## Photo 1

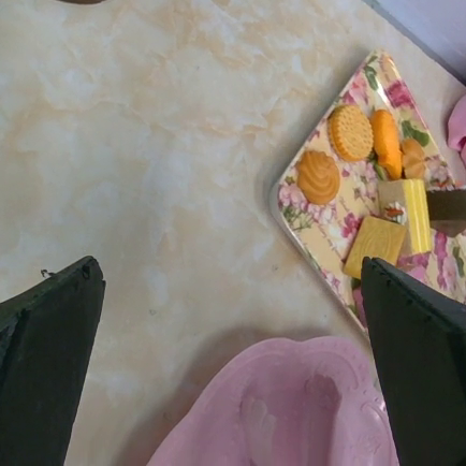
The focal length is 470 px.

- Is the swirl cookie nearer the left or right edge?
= right
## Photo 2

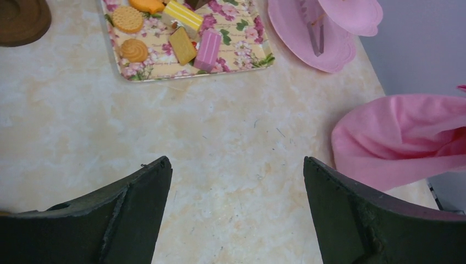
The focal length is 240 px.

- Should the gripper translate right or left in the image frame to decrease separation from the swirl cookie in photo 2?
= left
